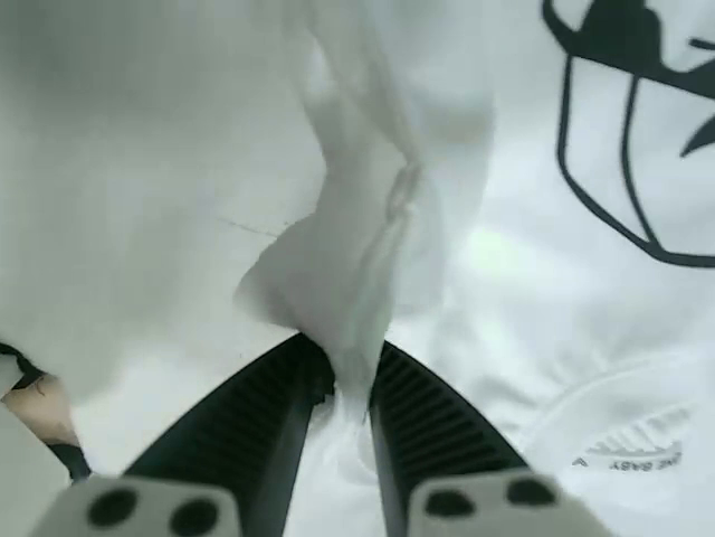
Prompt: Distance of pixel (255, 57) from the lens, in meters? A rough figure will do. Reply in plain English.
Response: From the viewpoint of this photo, pixel (255, 57) is 0.14 meters away.

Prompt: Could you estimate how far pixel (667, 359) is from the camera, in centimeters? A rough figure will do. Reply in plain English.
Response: Pixel (667, 359) has a depth from the camera of 18 centimeters.

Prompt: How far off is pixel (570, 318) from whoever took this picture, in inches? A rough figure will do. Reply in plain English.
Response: Looking through the camera, pixel (570, 318) is about 7 inches away.

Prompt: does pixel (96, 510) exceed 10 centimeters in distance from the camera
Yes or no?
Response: No.

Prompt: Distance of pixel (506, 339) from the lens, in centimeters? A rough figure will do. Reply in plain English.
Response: The distance between the lens and pixel (506, 339) is 18 centimeters.

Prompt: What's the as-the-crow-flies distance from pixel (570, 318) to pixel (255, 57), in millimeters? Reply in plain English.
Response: The vector from pixel (570, 318) to pixel (255, 57) has a length of 131 millimeters.

